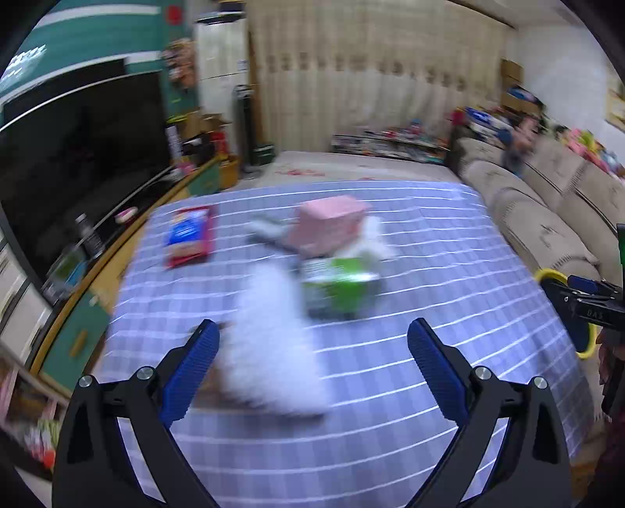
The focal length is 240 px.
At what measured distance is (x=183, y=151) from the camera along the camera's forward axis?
5.142ft

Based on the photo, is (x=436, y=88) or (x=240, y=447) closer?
(x=240, y=447)

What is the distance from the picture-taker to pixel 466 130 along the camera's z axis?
173.4cm

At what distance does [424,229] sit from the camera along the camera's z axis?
345 millimetres

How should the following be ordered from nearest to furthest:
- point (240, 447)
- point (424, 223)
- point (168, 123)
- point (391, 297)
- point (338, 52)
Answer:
point (240, 447) → point (391, 297) → point (424, 223) → point (168, 123) → point (338, 52)

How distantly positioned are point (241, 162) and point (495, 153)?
8.076 ft

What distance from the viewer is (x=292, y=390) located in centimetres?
13.2

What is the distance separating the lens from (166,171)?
4.932ft

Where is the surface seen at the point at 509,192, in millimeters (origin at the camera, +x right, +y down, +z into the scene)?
(1340, -444, 1158)

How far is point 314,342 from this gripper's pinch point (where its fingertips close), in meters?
0.095

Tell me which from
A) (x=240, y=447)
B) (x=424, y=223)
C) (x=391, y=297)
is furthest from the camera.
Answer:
(x=424, y=223)

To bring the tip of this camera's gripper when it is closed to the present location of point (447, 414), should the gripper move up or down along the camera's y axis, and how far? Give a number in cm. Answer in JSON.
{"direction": "down", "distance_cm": 2.1}

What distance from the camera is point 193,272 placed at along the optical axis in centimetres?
28.3

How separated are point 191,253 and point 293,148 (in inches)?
104.32

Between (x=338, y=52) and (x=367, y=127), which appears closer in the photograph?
(x=338, y=52)

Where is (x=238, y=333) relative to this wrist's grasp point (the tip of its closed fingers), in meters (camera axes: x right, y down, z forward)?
(-0.047, 0.015, 0.018)

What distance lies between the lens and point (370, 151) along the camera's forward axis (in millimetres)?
2257

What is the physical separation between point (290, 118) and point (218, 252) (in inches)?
103.61

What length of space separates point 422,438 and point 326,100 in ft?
9.345

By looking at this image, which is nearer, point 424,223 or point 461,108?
point 424,223

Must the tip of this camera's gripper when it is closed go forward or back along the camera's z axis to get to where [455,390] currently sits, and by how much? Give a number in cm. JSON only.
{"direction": "back", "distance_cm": 6.9}

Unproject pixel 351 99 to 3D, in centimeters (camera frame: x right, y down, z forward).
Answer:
(46.1, -176.7, 223.4)

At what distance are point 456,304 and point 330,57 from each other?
2.757 metres

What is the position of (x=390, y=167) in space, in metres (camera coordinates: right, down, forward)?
(0.722, -0.814, 1.981)

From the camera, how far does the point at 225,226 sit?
0.356 meters

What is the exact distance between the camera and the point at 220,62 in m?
1.602

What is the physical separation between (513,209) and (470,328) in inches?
56.63
